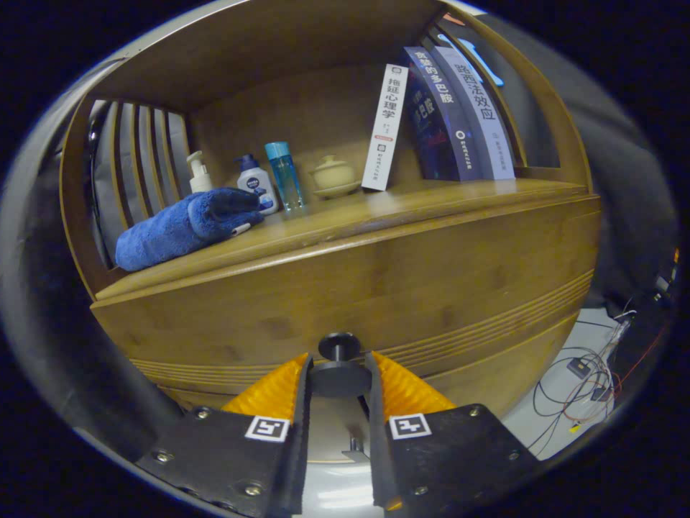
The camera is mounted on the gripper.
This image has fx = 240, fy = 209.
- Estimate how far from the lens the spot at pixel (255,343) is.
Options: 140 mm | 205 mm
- 140 mm
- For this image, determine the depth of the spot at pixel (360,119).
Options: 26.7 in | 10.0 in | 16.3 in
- 16.3 in
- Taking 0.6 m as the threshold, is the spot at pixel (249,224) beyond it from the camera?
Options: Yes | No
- No
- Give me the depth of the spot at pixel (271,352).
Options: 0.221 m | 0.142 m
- 0.142 m
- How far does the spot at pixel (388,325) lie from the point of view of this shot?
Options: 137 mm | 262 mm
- 137 mm
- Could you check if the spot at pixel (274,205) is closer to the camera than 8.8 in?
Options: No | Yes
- No
